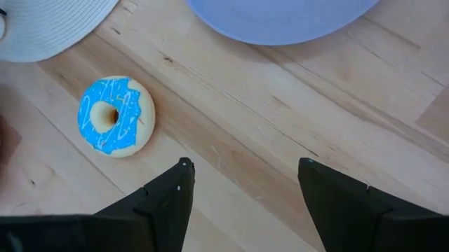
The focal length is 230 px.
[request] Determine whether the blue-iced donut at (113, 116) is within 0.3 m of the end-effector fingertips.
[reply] yes
